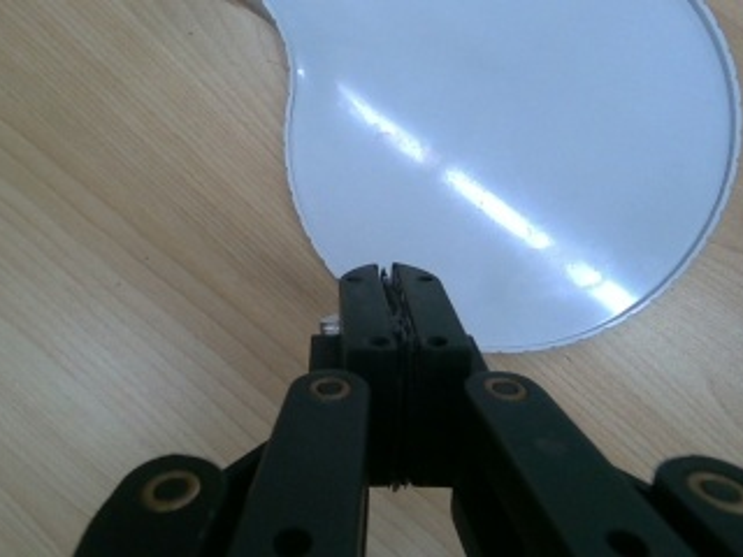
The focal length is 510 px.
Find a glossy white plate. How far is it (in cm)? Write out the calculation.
Position in the image: (511, 128)
Edges: (291, 175), (732, 175)
Span in pixels = 732 - 291 = 441 px
Real span ~ 16.6 cm
Depth = focal length * real span / span in pixels = 510 * 16.6 / 441 = 19.2 cm
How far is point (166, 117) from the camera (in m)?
0.225
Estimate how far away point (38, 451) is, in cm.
23.7
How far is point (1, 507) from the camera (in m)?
0.241
